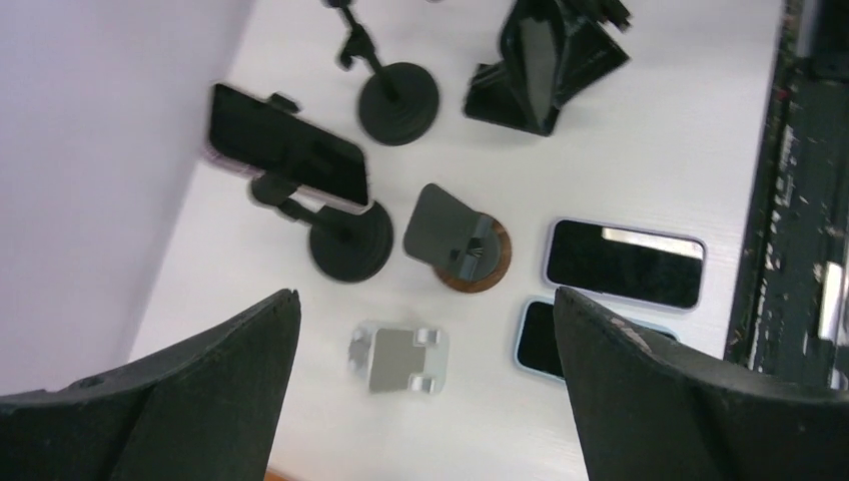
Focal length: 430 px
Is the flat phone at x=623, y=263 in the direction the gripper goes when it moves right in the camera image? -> yes
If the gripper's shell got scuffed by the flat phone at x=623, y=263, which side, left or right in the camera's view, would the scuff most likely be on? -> right
